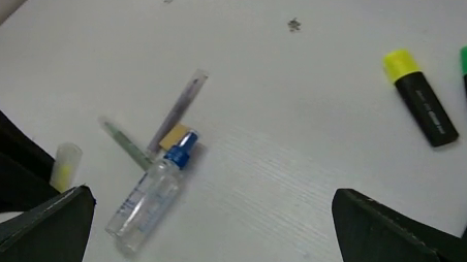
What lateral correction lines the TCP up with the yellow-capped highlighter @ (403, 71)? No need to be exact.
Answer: Relative to the jaws, the side-to-side position of the yellow-capped highlighter @ (403, 71) is 7 inches to the right.
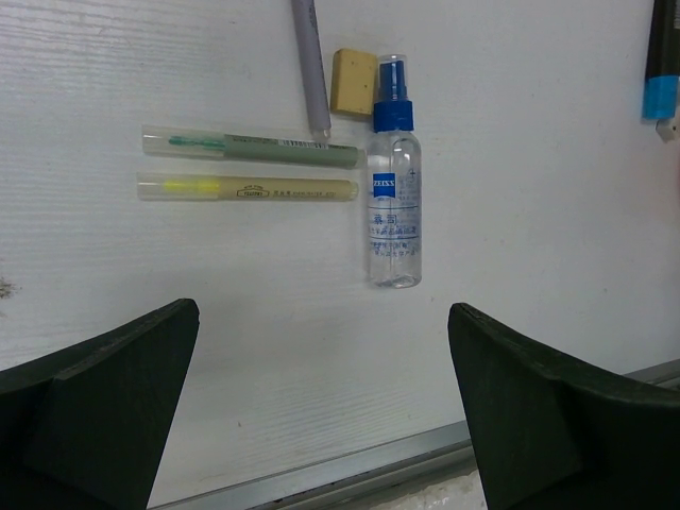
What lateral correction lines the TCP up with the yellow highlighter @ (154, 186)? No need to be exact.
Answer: Relative to the jaws, the side-to-side position of the yellow highlighter @ (154, 186) is 3 inches to the left.
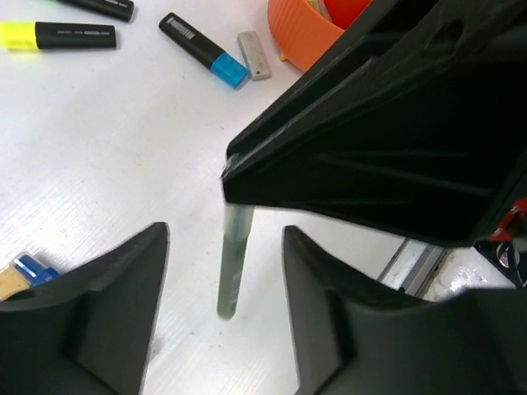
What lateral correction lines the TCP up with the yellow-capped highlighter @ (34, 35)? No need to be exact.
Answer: Relative to the jaws, the side-to-side position of the yellow-capped highlighter @ (34, 35) is 7 inches to the left.
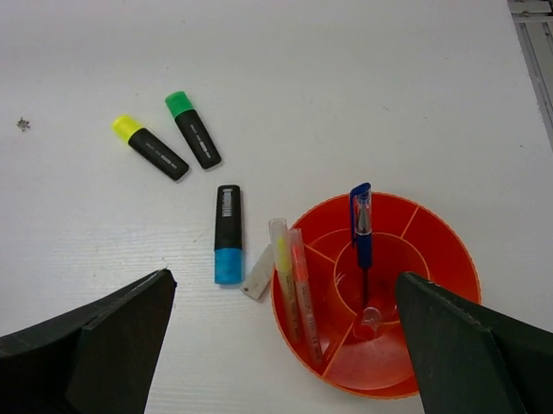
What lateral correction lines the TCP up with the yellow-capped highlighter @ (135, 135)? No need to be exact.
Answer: Relative to the jaws, the side-to-side position of the yellow-capped highlighter @ (135, 135) is 6 inches to the left.
